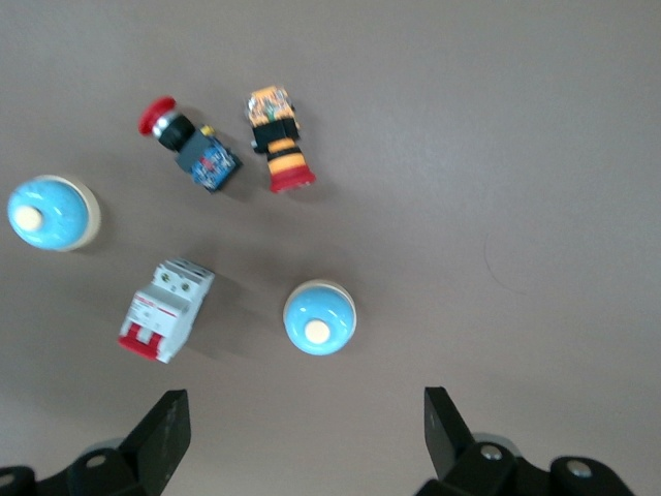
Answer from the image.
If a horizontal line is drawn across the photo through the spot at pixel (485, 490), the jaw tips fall above it.
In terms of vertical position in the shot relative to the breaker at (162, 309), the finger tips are further down.
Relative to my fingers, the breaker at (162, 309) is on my left.
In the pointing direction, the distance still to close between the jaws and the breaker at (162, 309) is 0.14 m.
